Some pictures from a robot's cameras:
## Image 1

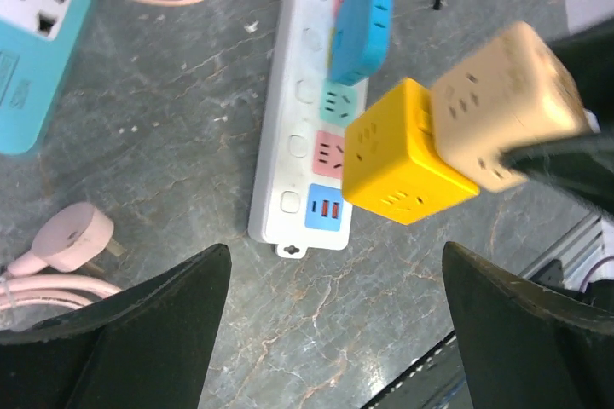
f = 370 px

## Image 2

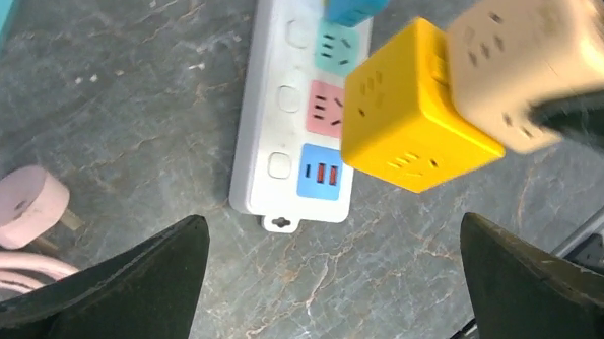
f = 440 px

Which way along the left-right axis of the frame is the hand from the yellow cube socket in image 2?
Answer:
left
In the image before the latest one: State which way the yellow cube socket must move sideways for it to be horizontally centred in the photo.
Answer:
left
